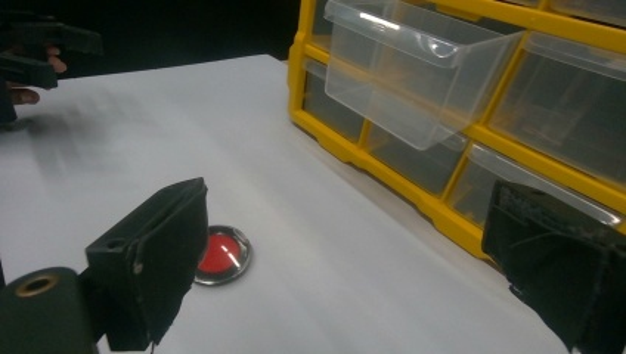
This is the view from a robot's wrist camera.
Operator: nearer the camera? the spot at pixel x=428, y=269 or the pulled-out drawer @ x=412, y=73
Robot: The pulled-out drawer @ x=412, y=73.
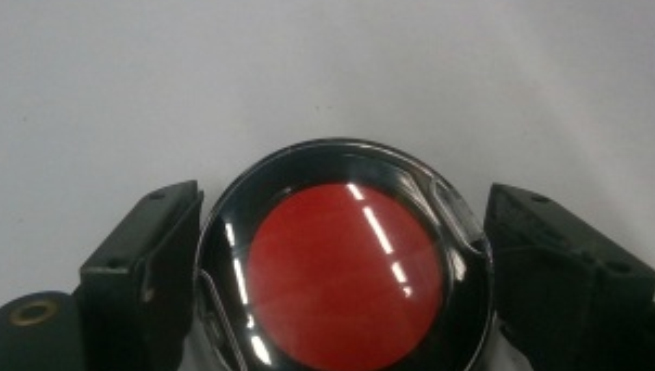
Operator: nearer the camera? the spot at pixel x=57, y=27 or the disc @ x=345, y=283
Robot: The disc @ x=345, y=283.
